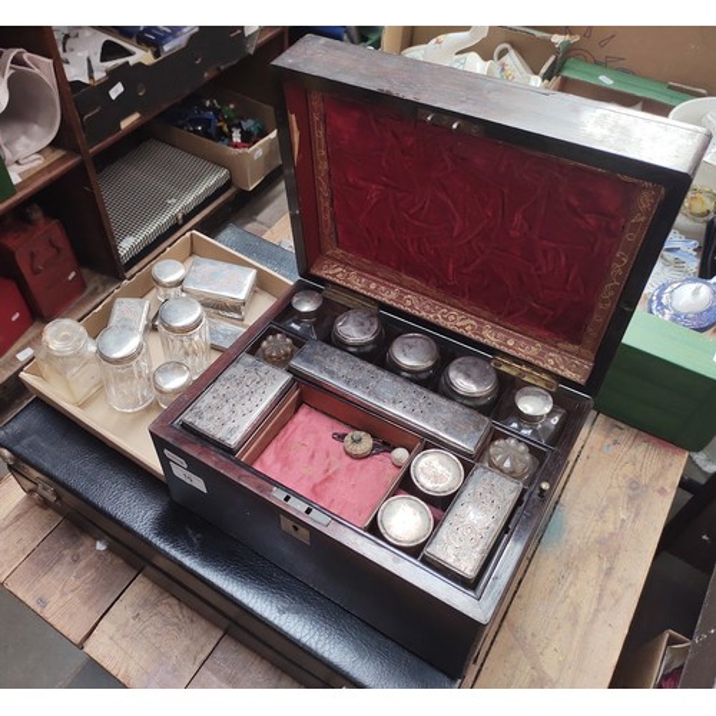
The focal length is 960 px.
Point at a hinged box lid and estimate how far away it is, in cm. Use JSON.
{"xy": [480, 199], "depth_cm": 69.3}
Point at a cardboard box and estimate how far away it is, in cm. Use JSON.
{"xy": [98, 320], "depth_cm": 86.4}
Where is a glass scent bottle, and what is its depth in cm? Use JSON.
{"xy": [69, 360], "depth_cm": 79.7}
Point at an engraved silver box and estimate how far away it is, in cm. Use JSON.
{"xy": [473, 523], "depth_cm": 66.2}
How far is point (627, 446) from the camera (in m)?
0.85
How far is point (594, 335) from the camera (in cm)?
71.9
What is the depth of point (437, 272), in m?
0.77
